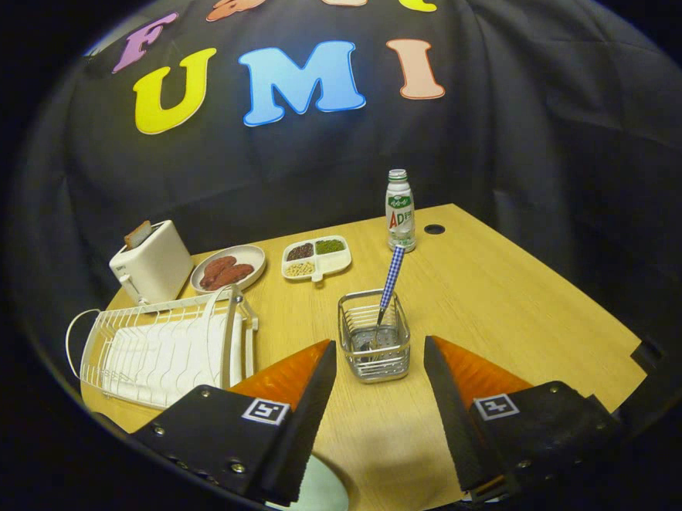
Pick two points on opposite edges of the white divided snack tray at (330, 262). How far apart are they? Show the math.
True size ≈ 15.5 cm
Edge pixels: (281, 267), (350, 252)
Apparent size = √((350 - 281)² + (267 - 252)²) = 71 px
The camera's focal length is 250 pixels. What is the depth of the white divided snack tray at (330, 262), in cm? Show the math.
Distance = focal length · true size / apparent size = 250 · 15.5 / 71 = 54.6 cm
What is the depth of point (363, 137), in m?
0.663
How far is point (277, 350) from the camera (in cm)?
32.1
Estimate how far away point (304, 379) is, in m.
0.096
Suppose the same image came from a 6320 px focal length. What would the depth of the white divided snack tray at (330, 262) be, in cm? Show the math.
Distance = focal length · true size / apparent size = 6320 · 15.5 / 71 = 1379.7 cm
